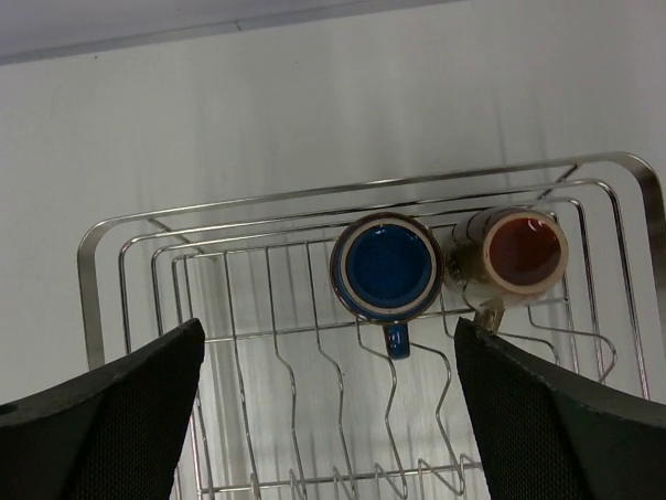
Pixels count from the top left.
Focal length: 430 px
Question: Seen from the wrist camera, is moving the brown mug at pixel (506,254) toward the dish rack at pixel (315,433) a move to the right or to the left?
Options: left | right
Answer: left

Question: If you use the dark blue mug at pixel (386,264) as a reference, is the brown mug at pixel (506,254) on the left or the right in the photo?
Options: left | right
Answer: right

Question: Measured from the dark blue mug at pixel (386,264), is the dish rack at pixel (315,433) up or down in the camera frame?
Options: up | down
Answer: down

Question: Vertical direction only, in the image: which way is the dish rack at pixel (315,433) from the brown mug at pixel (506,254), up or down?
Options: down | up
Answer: down

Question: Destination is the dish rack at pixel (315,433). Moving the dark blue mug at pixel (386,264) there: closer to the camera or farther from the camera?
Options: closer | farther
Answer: farther

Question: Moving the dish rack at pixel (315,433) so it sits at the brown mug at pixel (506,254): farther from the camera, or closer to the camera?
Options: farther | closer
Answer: closer

